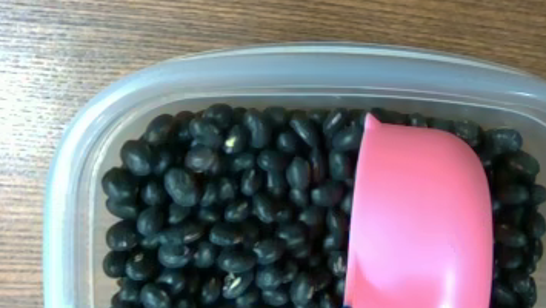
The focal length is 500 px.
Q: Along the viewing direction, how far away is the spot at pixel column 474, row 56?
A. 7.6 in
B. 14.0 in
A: A
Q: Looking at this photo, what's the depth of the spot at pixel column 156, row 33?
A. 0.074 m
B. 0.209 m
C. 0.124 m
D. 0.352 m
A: B
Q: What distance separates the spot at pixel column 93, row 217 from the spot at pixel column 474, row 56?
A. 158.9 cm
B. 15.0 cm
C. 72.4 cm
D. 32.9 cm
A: B
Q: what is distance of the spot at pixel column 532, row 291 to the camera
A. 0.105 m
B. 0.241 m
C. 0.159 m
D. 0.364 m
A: C
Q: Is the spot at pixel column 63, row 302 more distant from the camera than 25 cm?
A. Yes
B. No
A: B
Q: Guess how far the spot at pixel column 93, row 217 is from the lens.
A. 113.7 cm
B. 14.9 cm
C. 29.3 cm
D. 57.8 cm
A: B
